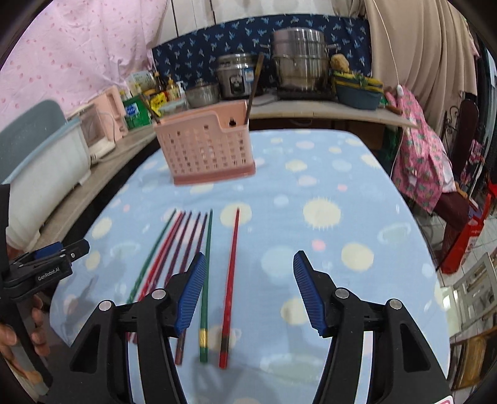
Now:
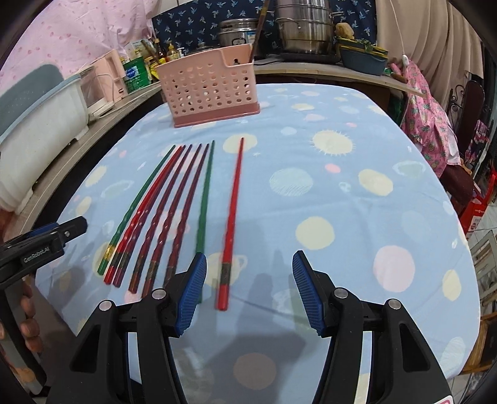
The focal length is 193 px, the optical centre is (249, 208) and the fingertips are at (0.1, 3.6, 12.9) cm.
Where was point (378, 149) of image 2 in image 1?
[365, 216]
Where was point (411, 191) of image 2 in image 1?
[391, 260]
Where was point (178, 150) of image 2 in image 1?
[179, 217]
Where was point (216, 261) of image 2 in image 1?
[216, 332]
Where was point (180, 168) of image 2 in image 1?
[182, 239]
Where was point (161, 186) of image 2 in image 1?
[166, 256]
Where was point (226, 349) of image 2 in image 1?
[227, 395]
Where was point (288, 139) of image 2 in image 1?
[280, 211]
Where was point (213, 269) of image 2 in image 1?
[215, 338]
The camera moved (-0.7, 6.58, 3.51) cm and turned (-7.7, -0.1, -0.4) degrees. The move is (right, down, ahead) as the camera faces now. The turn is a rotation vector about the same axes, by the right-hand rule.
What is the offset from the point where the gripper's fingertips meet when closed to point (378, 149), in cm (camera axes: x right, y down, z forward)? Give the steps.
Match in image 1: (365, 216)
Lens distortion: too large to triangulate
Depth by eye ≈ 23.2 cm
Right of the camera ≈ 19.2 cm
Down from the camera ≈ -8.8 cm
Offset = (right, down, depth) − fingertips = (19.2, -8.8, 23.2) − (0.1, 3.6, 12.9) = (19.1, -12.4, 10.3) cm
Is that point where the fingertips would close? no
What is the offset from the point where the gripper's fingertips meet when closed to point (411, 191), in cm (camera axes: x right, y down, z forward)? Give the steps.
Match in image 1: (391, 260)
Lens distortion: too large to triangulate
Depth by eye ≈ 17.5 cm
Right of the camera ≈ 20.0 cm
Down from the camera ≈ -2.1 cm
Offset = (right, down, depth) − fingertips = (20.0, -2.1, 17.5) − (0.1, 3.6, 12.9) = (19.9, -5.7, 4.6) cm
Is that point where the fingertips would close? no
